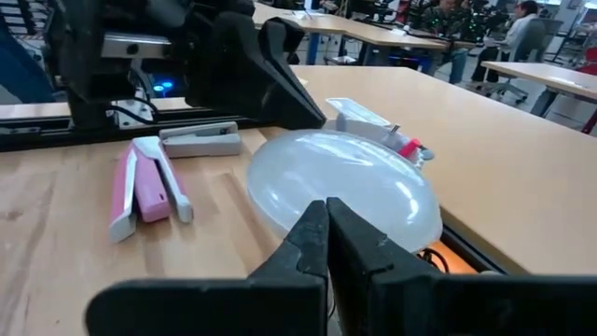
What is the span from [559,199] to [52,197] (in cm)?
74.5

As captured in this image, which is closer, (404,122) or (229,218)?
(229,218)

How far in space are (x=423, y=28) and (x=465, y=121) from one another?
9.155 ft

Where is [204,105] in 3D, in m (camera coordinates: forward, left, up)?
(0.183, 0.056, 0.037)

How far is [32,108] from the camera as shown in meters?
0.523

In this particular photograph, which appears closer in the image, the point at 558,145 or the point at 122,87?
the point at 122,87

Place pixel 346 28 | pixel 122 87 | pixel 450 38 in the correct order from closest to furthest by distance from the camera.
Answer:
pixel 122 87 < pixel 346 28 < pixel 450 38

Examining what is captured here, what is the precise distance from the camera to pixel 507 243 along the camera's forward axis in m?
0.390

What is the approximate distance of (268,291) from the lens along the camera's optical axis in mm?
35

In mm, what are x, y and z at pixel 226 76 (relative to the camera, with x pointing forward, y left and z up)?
(178, 42, 53)

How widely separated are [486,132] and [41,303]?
2.842ft

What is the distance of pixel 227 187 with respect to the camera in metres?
0.412

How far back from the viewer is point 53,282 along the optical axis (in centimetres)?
26.2

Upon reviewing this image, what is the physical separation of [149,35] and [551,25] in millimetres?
4718

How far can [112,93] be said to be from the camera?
144 millimetres

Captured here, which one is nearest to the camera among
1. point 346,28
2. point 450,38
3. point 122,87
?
point 122,87

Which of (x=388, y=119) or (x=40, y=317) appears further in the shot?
(x=388, y=119)

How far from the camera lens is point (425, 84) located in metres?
1.116

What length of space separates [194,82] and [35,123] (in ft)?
1.449

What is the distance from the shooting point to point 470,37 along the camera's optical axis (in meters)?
3.090

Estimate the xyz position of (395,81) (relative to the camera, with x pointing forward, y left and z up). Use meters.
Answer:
(1.083, -0.354, 0.303)

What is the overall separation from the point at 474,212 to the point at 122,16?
1.563 ft

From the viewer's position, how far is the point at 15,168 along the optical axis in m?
0.388
